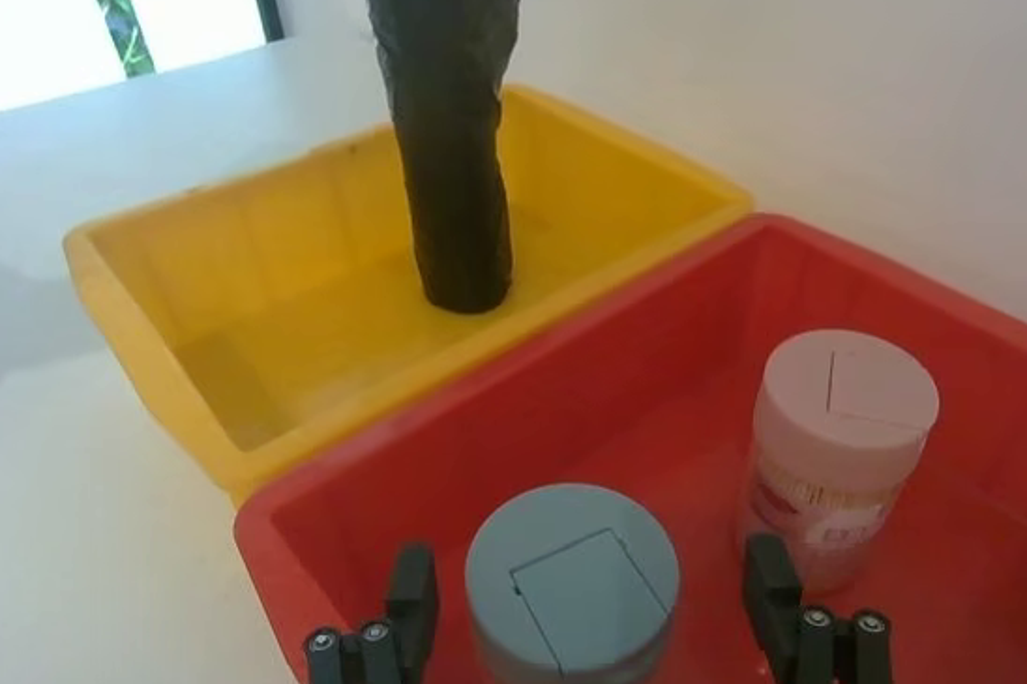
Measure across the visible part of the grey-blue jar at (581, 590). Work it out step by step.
Physical size: about 4.8 cm
Opposite edges: (467, 590), (677, 590)
Size in pixels = 677 - 467 = 210 px
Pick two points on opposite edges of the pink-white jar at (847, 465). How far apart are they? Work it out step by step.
Physical size: about 4.5 cm
Opposite edges: (753, 425), (900, 488)
Size in pixels = sqrt((900 - 753)^2 + (488 - 425)^2) = 160 px
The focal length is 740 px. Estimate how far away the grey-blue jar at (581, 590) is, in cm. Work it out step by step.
Distance from the camera = focal length * physical size / size in pixels = 740 * 4.8 / 210 = 16.9 cm
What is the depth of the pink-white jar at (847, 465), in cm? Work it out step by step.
Distance from the camera = focal length * physical size / size in pixels = 740 * 4.5 / 160 = 20.8 cm
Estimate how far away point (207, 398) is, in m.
0.330
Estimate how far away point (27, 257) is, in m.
0.418
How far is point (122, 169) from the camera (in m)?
0.492
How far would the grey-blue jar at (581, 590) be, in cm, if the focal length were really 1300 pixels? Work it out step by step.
Distance from the camera = focal length * physical size / size in pixels = 1300 * 4.8 / 210 = 29.7 cm
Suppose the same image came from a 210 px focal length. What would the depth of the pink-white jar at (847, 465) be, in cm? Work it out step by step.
Distance from the camera = focal length * physical size / size in pixels = 210 * 4.5 / 160 = 5.9 cm
